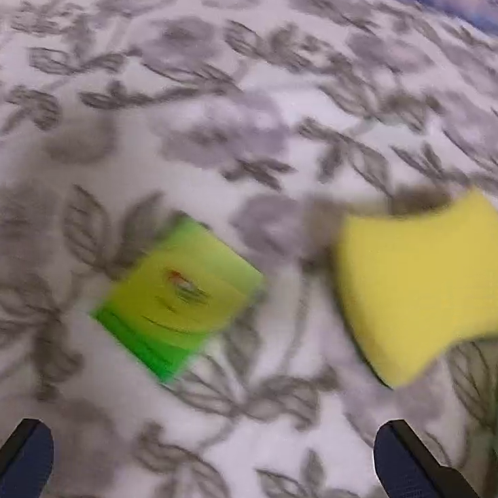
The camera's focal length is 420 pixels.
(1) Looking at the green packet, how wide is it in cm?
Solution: 6.1cm.
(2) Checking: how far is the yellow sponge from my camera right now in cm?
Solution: 16.2cm.
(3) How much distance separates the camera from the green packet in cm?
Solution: 17.6cm.
